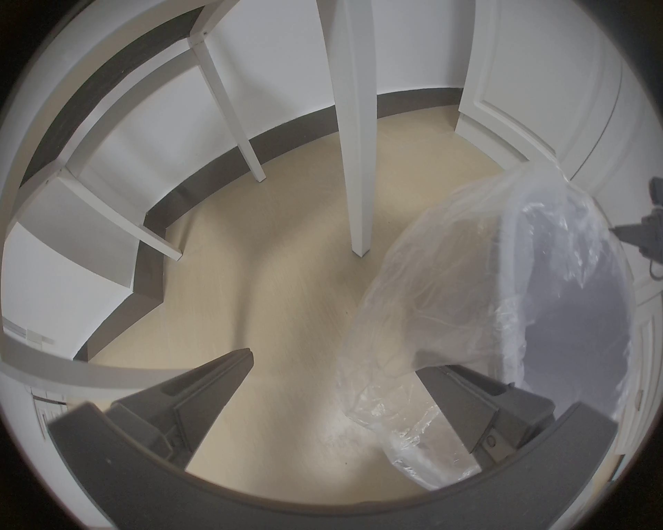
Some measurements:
Operator: Does the camera see the point at column 237, row 234 at a greater distance than the point at column 324, row 123?
Robot: no
Operator: How far off is the point at column 219, row 249 from whoever took this picture in centimetres?
Robot: 39.9 cm
Operator: Give me the depth of the point at column 209, row 258. Answer in centimetres.
Robot: 39.4 cm
Operator: Is the point at column 305, row 319 or the point at column 206, row 169 the nearer one?
Robot: the point at column 305, row 319
Operator: Based on this photo, what's the distance between the point at column 324, row 123 and the point at column 305, row 319 in centimetres?
Robot: 58.0 cm
Operator: Please report the distance between the lens and the point at column 225, row 206. Answer in centimetres.
Robot: 45.7 cm
